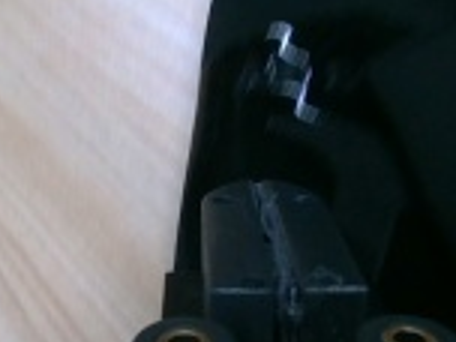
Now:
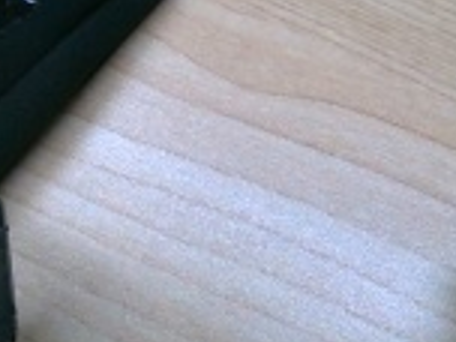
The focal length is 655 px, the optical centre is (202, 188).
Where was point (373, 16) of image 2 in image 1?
out of view
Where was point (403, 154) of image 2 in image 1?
out of view
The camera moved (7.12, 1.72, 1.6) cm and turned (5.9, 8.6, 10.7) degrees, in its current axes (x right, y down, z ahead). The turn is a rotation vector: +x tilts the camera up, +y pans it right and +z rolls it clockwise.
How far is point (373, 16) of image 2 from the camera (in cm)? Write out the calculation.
Match in image 1: out of view, so can't triangulate
Estimated depth ≈ 13.6 cm
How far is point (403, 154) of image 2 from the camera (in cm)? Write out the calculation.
Match in image 1: out of view, so can't triangulate
Estimated depth ≈ 12.0 cm
